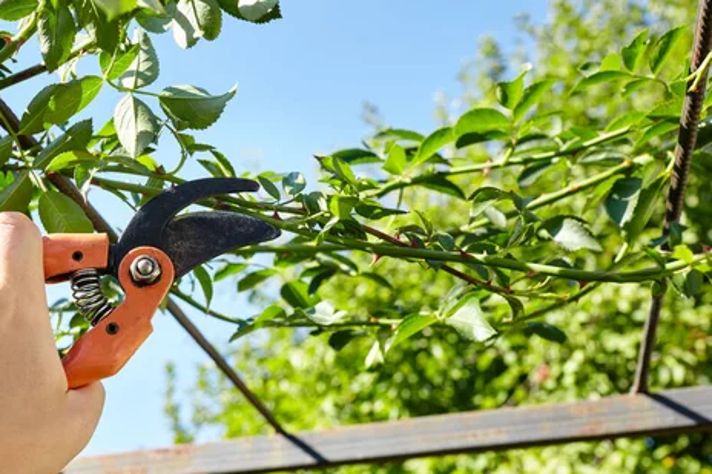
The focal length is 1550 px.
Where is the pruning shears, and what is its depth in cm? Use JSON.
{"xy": [135, 270], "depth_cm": 63.5}
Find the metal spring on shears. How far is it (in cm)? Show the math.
Location: (89, 295)
Edge pixels: (80, 270), (98, 321)
Size in the image = sqrt((98 - 80)^2 + (321 - 270)^2) = 54 px
Physical size: about 2.2 cm
Distance = focal length * physical size / size in the image = 1550 * 2.2 / 54 = 63.1 cm
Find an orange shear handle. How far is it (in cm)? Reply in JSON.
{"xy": [112, 327], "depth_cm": 60.5}
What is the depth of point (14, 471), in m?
0.535
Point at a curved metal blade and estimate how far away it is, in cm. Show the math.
Location: (171, 206)
Edge pixels: (115, 246), (252, 180)
Size in the image = sqrt((252 - 115)^2 + (246 - 180)^2) = 152 px
Physical size: about 6.5 cm
Distance = focal length * physical size / size in the image = 1550 * 6.5 / 152 = 66.3 cm
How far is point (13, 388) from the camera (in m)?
0.535
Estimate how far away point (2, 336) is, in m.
0.543
